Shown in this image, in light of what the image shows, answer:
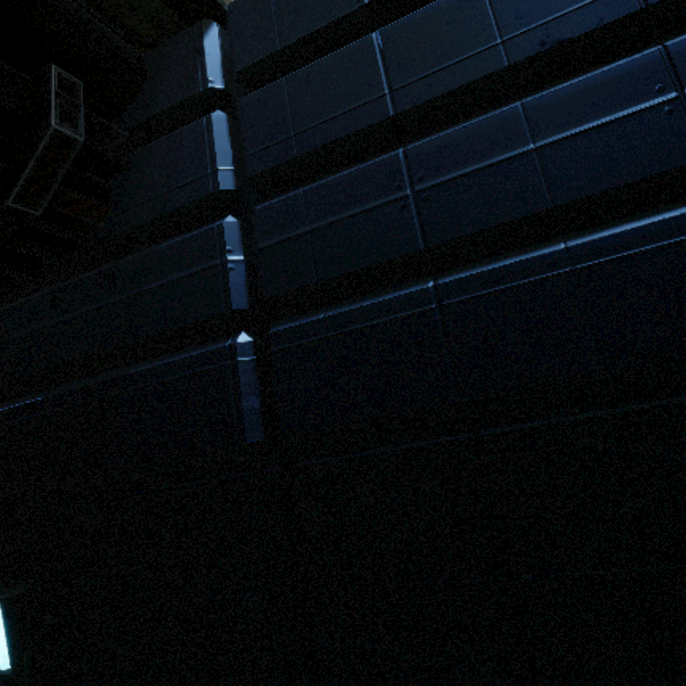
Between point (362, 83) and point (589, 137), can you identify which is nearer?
point (589, 137)

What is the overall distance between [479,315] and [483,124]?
1.16m

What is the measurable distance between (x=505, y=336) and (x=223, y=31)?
3604 millimetres

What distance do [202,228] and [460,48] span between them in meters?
2.23

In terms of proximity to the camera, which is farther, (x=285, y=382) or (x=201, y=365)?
(x=201, y=365)

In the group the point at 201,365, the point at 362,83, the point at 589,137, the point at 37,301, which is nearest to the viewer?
the point at 589,137

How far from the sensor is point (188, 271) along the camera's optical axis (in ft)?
12.6

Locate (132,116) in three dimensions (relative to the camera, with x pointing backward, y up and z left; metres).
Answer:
(-4.32, 1.99, 1.84)

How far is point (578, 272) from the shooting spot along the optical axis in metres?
2.63

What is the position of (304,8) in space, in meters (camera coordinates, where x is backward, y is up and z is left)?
(-3.62, 2.54, 0.29)

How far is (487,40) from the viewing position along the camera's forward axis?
9.70 ft

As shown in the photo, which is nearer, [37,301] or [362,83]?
[362,83]

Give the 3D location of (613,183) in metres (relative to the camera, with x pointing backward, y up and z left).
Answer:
(-2.58, 0.85, -1.43)

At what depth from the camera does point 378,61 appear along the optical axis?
10.8 ft

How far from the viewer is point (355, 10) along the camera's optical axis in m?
3.42

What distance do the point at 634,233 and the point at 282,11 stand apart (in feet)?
9.99

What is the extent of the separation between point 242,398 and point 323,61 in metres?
2.46

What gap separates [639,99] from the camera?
2558 mm

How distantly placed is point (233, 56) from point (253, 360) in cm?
247

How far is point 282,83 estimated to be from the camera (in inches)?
143

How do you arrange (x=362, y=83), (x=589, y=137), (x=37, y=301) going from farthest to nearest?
(x=37, y=301) > (x=362, y=83) > (x=589, y=137)

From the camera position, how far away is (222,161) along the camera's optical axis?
385cm

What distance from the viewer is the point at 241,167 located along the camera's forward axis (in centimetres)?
396
